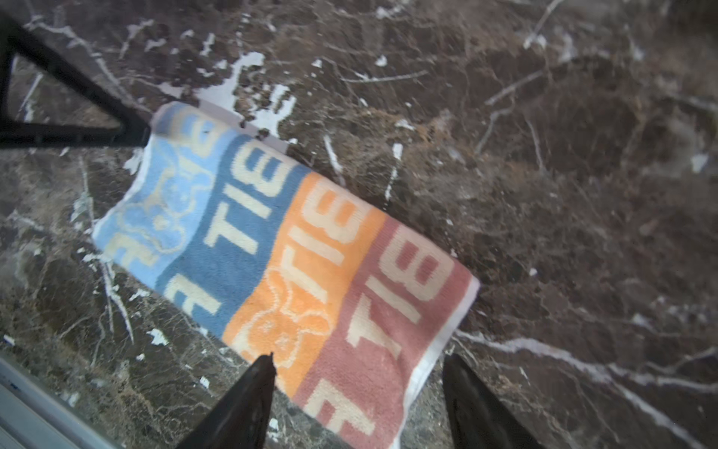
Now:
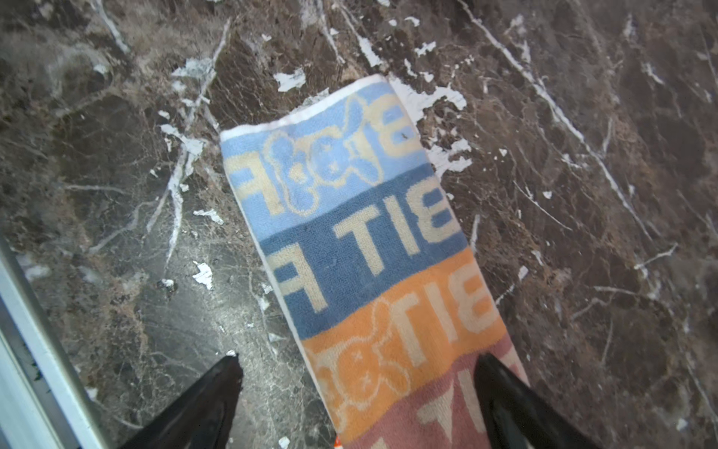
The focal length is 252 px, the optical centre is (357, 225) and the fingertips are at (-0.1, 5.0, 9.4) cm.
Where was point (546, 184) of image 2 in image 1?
[375, 53]
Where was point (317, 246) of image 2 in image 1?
[198, 264]
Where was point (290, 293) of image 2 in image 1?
[191, 312]
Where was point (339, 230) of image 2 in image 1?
[209, 240]
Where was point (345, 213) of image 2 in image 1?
[207, 224]
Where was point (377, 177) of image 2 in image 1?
[210, 179]
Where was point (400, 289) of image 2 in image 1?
[278, 250]
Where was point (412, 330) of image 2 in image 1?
[305, 275]
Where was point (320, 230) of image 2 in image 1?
[195, 251]
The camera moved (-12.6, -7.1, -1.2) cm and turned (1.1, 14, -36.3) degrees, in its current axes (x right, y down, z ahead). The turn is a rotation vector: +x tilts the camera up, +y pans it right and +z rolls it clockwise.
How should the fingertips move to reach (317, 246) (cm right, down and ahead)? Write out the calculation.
Same point in image 1: (198, 264)
Lens distortion: small
Without the rotation = (198, 264) rotated by (-1.1, -14, 36.3) degrees = (106, 132)
Disparity in x = 106 - 317 = -211 px
Pixels from centre = 106 - 357 = -251 px
Depth = (focal length * move right - pixels from centre * move ahead) / disparity = (252 * (-12.6) - (-251) * (-1.2)) / (-211) = (-3175.2 - 301.2) / (-211) = -3476.4 / (-211) = 16.5 cm
Right of the camera = (x - centre x) * depth / focal length = (317 - 357) * 16.5 / 252 = -2.6 cm
Down from the camera = (y - centre y) * depth / focal length = (246 - 225) * 16.5 / 252 = 1.4 cm
Offset = (right, down, depth) - fingertips = (-2.6, 1.4, 16.5) - (-0.1, 5.0, 9.4) = (-2.5, -3.6, 7.1) cm
Would closing now pinch that exact spot? no
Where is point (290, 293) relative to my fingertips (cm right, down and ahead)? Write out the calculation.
Same point in image 1: (191, 312)
Lens distortion: small
Without the rotation = (191, 312) rotated by (-1.1, -14, 36.3) degrees = (57, 172)
Disparity in x = 57 - 290 = -233 px
Pixels from centre = 57 - 357 = -300 px
Depth = (focal length * move right - pixels from centre * move ahead) / disparity = (252 * (-12.6) - (-300) * (-1.2)) / (-233) = (-3175.2 - 360) / (-233) = -3535.2 / (-233) = 15.2 cm
Right of the camera ~ -4.0 cm
Down from the camera ~ 3.8 cm
Offset = (right, down, depth) - fingertips = (-4.0, 3.8, 15.2) - (-0.1, 5.0, 9.4) = (-3.9, -1.2, 5.8) cm
Would closing now pinch that exact spot? no
